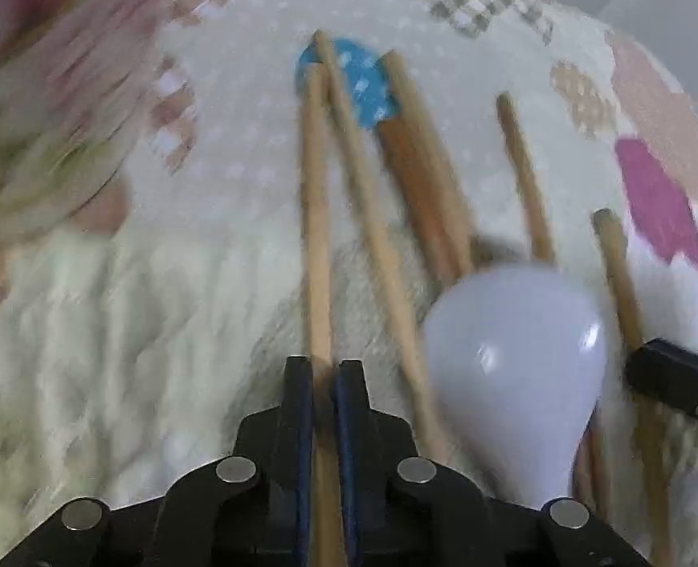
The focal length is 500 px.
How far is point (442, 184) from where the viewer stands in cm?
16.0

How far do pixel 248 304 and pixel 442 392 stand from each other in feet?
0.19

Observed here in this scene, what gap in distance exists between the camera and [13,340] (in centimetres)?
10.1

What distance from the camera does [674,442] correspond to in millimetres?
178

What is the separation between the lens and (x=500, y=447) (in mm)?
124

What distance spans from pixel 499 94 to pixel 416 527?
0.18 meters

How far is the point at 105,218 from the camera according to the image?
120 mm

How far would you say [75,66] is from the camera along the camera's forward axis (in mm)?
64

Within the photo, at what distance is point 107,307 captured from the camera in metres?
0.11

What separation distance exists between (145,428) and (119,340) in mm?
23

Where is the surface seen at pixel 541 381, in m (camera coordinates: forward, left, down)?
(0.119, -0.050, 0.025)

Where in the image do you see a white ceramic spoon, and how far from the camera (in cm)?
[516,369], 12.2 cm

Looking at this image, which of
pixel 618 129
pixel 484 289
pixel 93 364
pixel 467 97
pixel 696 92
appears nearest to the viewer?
pixel 93 364

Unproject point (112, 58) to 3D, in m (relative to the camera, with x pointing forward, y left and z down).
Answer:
(0.073, 0.041, -0.039)

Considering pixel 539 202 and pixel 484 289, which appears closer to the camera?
pixel 484 289

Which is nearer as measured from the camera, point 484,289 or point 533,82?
point 484,289

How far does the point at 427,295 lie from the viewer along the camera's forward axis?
0.494 ft

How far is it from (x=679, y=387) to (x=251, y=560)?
0.521ft
